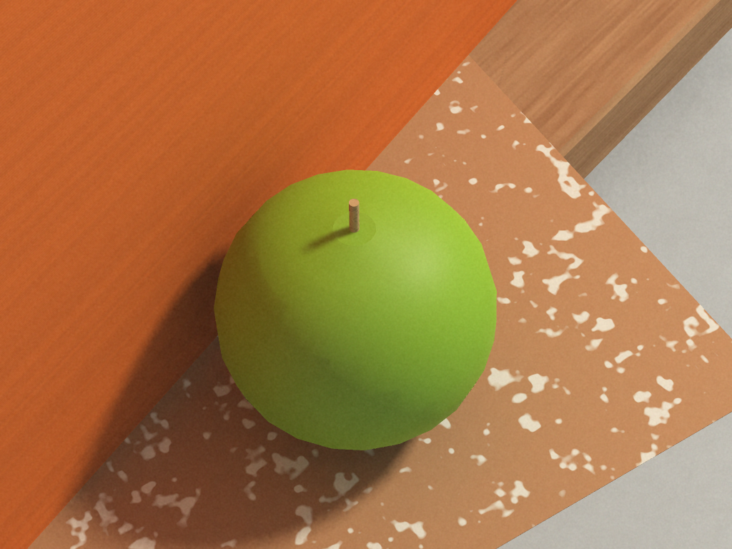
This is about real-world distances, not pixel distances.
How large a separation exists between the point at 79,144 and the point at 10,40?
0.041 metres

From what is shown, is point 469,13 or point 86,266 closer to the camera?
point 86,266

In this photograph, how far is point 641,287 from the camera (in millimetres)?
439

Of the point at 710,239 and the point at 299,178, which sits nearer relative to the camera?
the point at 299,178

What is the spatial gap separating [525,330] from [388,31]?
9.7 cm

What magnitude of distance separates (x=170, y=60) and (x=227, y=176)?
0.185 ft

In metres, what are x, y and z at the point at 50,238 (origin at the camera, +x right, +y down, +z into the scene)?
(-0.071, -0.008, 0.329)

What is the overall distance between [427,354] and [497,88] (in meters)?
0.154

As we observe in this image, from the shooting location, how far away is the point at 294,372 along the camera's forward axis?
0.361m

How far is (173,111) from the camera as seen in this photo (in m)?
0.349

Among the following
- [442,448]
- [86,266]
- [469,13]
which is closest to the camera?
[86,266]

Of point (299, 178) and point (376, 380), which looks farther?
point (299, 178)

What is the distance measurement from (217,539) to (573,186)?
161 mm

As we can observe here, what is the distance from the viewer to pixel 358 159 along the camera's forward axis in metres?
0.458

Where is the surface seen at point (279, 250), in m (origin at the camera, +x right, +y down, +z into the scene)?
(-0.022, -0.006, 0.365)

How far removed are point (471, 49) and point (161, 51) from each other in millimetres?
187

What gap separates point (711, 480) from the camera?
136.7cm

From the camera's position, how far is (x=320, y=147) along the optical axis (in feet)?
1.412

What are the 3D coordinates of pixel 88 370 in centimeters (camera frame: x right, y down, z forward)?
(-7.0, 2.4, 37.2)

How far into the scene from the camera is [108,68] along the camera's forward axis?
1.042 feet

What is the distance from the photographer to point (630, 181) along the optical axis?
5.201 feet

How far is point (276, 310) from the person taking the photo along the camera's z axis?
36.1 cm

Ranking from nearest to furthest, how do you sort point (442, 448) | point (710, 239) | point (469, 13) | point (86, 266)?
1. point (86, 266)
2. point (442, 448)
3. point (469, 13)
4. point (710, 239)
